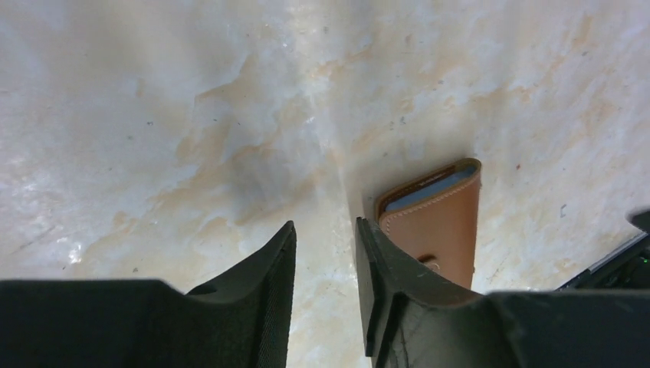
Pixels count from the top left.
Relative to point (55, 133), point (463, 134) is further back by 86 millimeters.
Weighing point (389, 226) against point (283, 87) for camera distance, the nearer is point (283, 87).
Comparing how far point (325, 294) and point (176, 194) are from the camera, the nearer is point (176, 194).
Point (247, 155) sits 142 millimeters from the camera.
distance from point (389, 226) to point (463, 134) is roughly 74 millimeters
